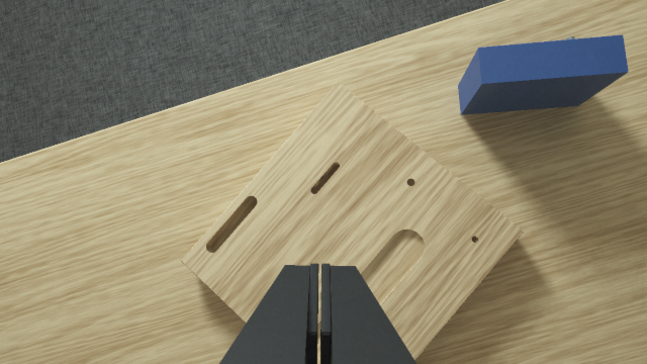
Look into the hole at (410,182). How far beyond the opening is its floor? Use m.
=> ~0.006 m
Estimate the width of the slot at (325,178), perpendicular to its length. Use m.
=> ~0.006 m
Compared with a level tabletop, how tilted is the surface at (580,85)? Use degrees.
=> ~90 degrees
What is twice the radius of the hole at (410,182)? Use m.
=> ~0.006 m
